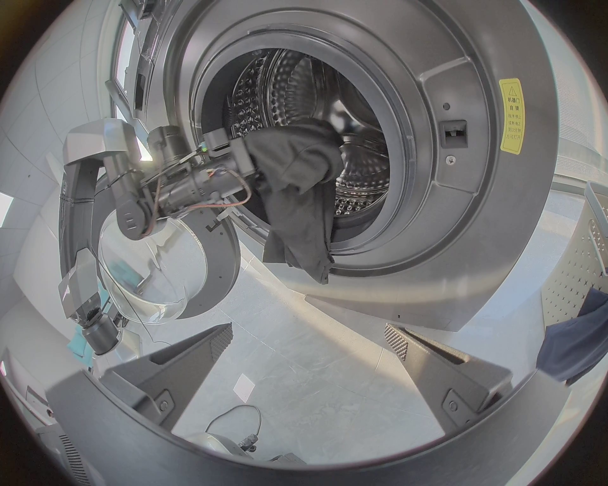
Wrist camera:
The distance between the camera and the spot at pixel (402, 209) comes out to 15.0 cm.
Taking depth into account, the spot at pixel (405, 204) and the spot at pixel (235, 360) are 74.2 cm apart.
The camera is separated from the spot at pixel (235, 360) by 53.8 cm.
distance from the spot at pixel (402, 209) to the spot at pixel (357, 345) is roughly 42.3 cm
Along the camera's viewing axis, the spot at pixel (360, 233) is 22.5 cm out.
